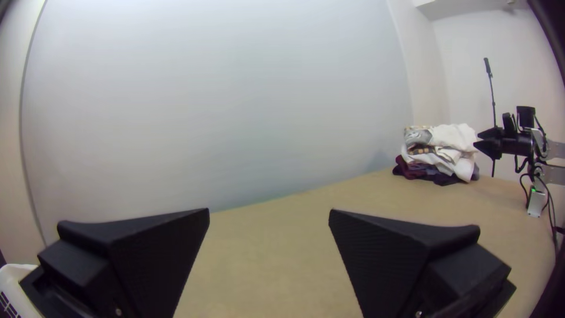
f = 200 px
### Can you tell how far the spot at pixel [117, 215] is from the camera? Reply in plain English.
Relative to the camera, the spot at pixel [117, 215] sits at a depth of 18.2 in.

### camera to the spot at pixel [216, 95] distance pls
Reply in plain English.
The distance from the camera to the spot at pixel [216, 95] is 21.5 in.

### Which is more close to camera, the spot at pixel [266, 87] or the spot at pixel [400, 123]? Reply in plain English.
Comparing how far the spot at pixel [266, 87] and the spot at pixel [400, 123] are from the camera, the nearer is the spot at pixel [266, 87].

### From where the camera is, is the spot at pixel [150, 26] the more distant one compared to the spot at pixel [386, 88]?
no

### Distance, the spot at pixel [117, 215] to the spot at pixel [400, 123]? Reply in plain English.
Measured point to point, the spot at pixel [117, 215] and the spot at pixel [400, 123] are 51.4 in apart.

